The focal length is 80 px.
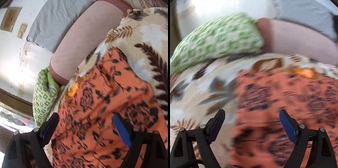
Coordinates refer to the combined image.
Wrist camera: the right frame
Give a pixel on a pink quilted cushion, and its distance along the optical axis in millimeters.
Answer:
(297, 38), 380 millimeters

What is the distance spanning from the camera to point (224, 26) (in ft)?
0.889

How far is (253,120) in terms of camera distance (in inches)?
6.19

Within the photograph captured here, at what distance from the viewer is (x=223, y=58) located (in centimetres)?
34.1

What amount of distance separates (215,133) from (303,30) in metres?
0.649

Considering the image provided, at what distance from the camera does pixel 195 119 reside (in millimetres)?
156

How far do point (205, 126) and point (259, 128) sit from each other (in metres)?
0.117

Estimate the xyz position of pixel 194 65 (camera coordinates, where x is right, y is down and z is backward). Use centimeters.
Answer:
(-30.7, -10.2, -32.0)

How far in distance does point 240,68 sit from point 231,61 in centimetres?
6.2

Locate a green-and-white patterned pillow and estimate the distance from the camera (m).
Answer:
(219, 41), 0.277 m

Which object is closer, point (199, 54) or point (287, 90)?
point (287, 90)

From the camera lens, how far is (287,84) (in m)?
0.221

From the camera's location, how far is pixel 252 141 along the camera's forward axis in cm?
12.7

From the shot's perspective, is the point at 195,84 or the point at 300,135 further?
the point at 195,84

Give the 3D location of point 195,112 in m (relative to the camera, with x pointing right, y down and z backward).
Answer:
(-0.165, 0.079, -0.169)

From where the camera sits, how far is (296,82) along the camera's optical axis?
0.227 metres

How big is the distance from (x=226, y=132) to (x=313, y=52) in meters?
0.622

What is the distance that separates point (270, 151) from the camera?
0.112 meters

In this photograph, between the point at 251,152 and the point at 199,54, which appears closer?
the point at 251,152
